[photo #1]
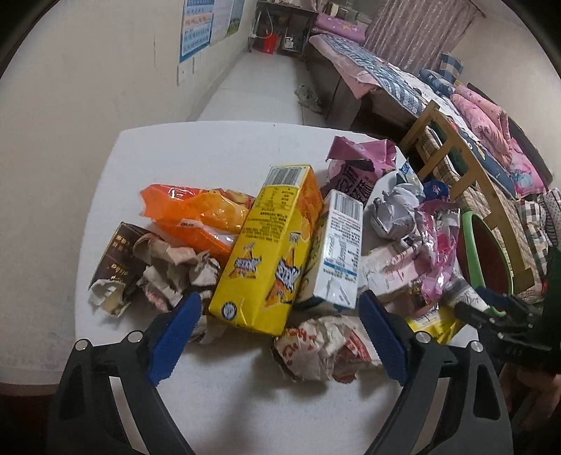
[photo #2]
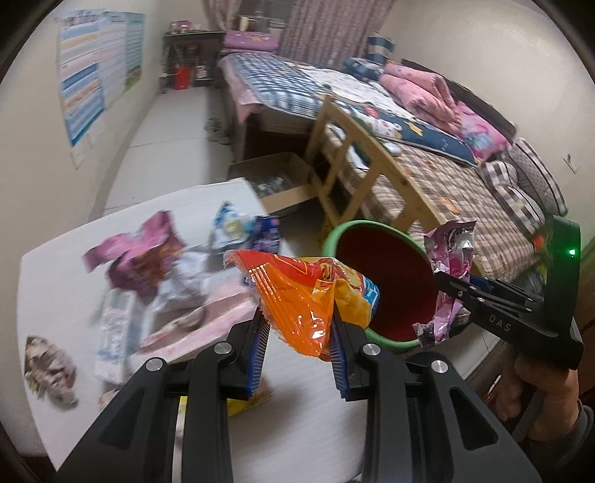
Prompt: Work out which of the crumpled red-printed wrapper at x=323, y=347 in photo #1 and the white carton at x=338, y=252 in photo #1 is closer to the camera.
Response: crumpled red-printed wrapper

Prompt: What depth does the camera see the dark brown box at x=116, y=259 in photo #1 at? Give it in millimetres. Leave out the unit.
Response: 150

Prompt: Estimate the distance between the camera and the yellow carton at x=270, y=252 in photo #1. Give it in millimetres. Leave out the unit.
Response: 139

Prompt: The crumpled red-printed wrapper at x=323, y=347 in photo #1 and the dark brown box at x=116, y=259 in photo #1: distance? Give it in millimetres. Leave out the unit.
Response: 184

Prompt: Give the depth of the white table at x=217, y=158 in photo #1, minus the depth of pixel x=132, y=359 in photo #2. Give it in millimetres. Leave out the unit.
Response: 85

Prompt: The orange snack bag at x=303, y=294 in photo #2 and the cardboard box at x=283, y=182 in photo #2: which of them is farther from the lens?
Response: cardboard box

